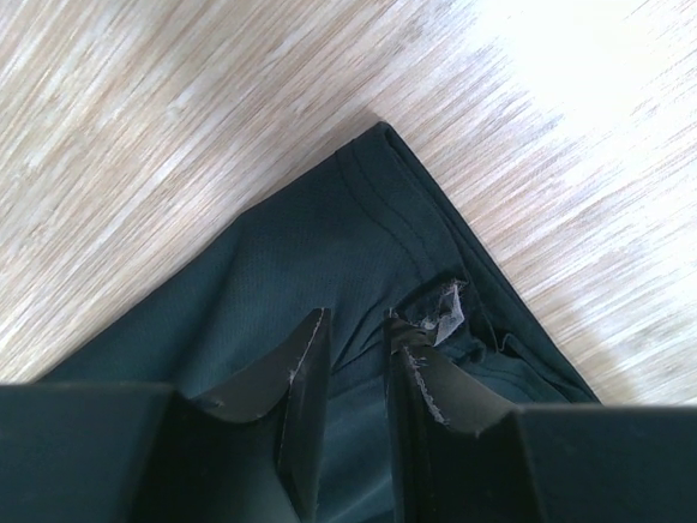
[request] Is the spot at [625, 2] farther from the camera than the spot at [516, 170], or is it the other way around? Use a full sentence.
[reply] Comparing the spot at [516, 170] and the spot at [625, 2], the more distant object is the spot at [516, 170].
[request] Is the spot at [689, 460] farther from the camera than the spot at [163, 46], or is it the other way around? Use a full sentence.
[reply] Comparing the spot at [163, 46] and the spot at [689, 460], the more distant object is the spot at [163, 46].
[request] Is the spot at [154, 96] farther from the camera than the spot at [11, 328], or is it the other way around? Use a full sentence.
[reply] Comparing the spot at [11, 328] and the spot at [154, 96], the more distant object is the spot at [11, 328].
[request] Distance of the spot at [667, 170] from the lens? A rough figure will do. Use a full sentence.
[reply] Along the camera's viewing axis, the spot at [667, 170] is 6 inches out.
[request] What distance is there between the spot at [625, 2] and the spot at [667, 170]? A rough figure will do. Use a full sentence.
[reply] The segment joining the spot at [625, 2] and the spot at [667, 170] has a length of 2 inches.
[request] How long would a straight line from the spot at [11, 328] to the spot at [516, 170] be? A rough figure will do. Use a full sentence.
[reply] Measured point to point, the spot at [11, 328] and the spot at [516, 170] are 9 inches apart.
